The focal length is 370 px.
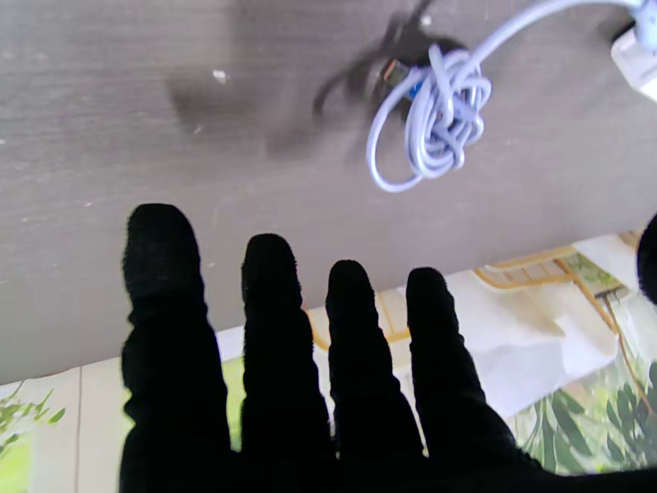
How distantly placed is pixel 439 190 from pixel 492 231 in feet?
0.571

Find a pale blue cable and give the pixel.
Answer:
(433, 119)

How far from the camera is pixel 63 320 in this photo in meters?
0.269

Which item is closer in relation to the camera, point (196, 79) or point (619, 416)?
point (196, 79)

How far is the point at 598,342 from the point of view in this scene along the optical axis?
593mm

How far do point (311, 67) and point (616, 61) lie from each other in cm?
13.7

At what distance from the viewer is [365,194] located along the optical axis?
0.220 metres

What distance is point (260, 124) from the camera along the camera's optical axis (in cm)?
14.1

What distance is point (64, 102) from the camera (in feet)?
0.362

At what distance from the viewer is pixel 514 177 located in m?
0.261

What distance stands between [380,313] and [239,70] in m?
0.447

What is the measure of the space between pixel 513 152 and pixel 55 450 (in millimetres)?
487

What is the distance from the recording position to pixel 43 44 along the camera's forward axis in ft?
0.309

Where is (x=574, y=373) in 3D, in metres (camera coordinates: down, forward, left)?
(0.197, 0.555, -0.382)

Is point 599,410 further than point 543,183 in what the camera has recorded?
Yes

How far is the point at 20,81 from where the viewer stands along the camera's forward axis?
0.333 feet

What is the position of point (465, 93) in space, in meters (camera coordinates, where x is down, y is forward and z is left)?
(-0.059, 0.140, -0.053)

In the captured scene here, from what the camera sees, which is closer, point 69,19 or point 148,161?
point 69,19
